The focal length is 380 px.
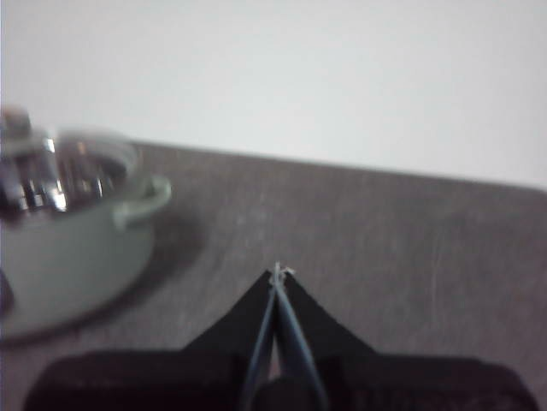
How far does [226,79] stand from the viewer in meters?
0.769

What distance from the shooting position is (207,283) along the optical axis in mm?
450

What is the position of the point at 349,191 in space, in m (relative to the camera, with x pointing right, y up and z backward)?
(0.124, 0.023, -0.692)

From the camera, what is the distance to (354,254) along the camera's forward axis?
522mm

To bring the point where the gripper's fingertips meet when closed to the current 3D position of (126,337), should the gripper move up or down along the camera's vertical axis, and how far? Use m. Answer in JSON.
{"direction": "down", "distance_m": 0.101}

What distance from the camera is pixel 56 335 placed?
365 mm

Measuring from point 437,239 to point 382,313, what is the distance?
19.8cm

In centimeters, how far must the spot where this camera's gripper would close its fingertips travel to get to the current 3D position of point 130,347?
28.7

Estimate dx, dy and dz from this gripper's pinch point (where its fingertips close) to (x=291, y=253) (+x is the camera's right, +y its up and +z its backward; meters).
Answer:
(0.014, -0.039, -0.381)

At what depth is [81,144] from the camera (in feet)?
1.497

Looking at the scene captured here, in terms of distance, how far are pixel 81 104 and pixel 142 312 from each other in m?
0.617

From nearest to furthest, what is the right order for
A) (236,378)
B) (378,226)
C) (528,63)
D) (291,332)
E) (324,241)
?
1. (236,378)
2. (291,332)
3. (324,241)
4. (378,226)
5. (528,63)

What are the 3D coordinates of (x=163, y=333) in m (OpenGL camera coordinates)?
(-0.114, -0.126, -0.378)

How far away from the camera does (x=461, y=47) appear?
2.209 feet

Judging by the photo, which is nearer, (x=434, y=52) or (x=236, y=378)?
(x=236, y=378)

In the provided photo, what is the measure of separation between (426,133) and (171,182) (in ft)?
1.615

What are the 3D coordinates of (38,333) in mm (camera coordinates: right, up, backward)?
(-215, -114, -342)

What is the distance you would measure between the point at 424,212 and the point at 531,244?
155mm

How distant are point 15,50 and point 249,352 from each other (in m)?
0.965

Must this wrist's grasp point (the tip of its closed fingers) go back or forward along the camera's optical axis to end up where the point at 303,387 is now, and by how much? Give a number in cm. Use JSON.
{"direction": "back", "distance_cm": 5.3}

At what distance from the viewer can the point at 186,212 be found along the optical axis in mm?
590

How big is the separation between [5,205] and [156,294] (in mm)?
205

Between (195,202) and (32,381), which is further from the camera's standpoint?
(195,202)

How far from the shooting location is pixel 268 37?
2.377 ft

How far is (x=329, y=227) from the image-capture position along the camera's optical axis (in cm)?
57.9

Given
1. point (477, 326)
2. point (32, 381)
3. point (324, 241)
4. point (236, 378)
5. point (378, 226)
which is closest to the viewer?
point (236, 378)
